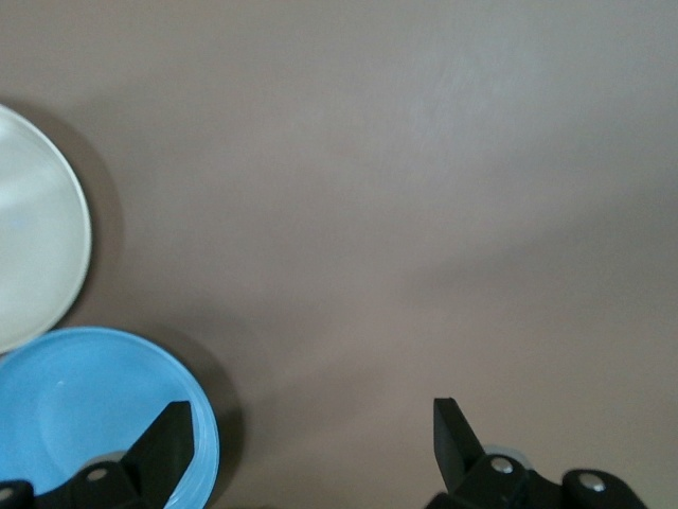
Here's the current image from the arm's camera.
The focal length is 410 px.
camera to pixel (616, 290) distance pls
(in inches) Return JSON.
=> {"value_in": 13.3}
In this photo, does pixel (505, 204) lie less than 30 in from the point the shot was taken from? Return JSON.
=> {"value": true}
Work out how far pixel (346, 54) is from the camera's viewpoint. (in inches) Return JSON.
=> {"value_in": 12.4}
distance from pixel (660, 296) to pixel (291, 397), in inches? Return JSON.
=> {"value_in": 12.6}
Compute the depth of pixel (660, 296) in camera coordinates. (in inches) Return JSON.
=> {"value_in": 13.4}
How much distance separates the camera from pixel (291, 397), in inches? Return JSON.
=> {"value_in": 13.4}
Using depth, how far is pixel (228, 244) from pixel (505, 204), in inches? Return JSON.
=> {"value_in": 8.8}
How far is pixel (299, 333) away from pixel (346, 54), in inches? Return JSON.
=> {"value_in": 8.7}
